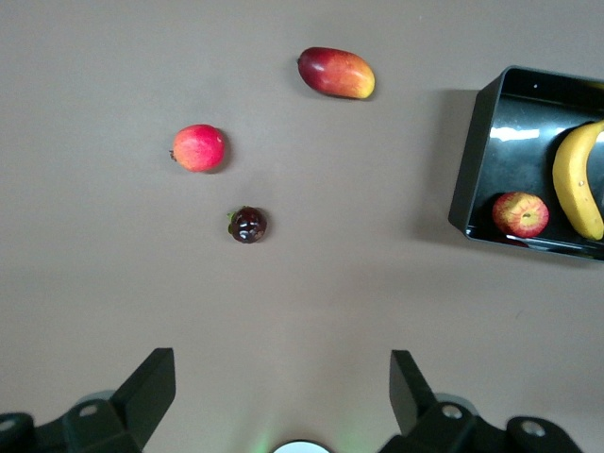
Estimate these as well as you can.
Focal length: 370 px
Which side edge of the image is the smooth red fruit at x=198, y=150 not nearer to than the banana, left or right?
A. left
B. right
B
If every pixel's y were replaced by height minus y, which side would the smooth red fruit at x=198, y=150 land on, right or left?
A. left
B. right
A
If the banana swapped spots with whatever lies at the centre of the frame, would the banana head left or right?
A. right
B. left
B
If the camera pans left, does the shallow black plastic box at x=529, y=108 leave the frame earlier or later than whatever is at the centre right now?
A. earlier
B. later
A
